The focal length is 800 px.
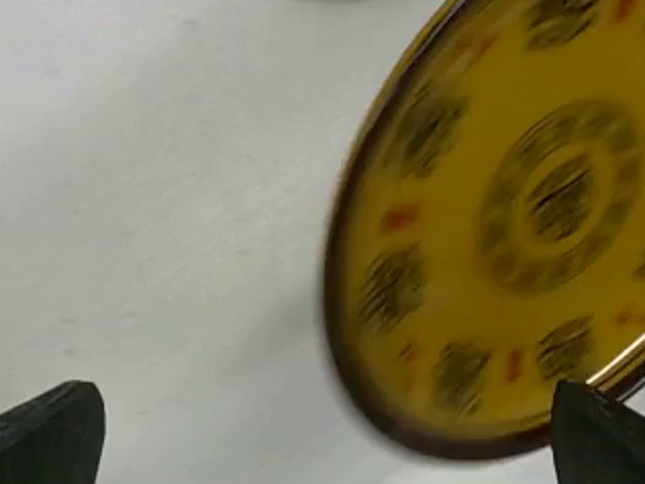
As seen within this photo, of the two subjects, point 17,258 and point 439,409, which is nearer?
point 439,409

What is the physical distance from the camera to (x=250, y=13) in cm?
42.9

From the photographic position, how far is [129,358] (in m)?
0.40

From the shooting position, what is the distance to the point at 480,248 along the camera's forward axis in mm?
195

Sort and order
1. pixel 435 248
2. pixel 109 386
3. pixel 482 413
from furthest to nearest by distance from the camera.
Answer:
1. pixel 109 386
2. pixel 482 413
3. pixel 435 248

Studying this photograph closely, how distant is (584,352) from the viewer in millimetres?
217

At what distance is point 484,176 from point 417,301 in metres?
0.03

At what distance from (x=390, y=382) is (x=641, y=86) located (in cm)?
9.4

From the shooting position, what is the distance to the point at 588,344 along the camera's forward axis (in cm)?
21.7

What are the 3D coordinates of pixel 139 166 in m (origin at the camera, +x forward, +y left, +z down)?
(0.410, 0.092, -0.037)

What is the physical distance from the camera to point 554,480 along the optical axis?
41.4cm

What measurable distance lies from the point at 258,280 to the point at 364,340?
23.4cm

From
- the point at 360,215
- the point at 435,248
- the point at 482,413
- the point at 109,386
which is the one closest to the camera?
the point at 360,215

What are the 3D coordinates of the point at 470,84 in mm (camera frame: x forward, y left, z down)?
(171, -31, -33)

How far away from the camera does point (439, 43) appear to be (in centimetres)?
16.1

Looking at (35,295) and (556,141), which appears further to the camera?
(35,295)

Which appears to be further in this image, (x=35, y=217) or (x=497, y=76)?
(x=35, y=217)

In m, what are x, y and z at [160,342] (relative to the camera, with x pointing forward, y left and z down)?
(0.399, 0.081, 0.050)

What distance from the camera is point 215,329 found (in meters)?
0.40

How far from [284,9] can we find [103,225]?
0.15 metres

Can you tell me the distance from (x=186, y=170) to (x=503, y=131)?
0.837 ft

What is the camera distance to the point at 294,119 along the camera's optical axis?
424 mm

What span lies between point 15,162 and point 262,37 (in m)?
0.14
